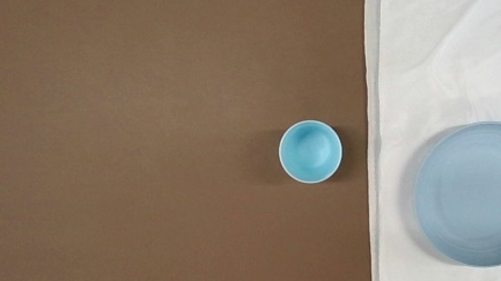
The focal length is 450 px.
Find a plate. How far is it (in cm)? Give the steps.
Position in the image: (486, 199)
Edge pixels: (487, 123), (487, 265)
Size in the image = 265 - 123 = 142 px
Real size ≈ 19.5 cm
Depth = focal length · real size / size in the image = 450 · 19.5 / 142 = 61.8 cm
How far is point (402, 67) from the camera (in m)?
0.607
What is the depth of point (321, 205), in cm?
63.7
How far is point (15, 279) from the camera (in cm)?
66.9
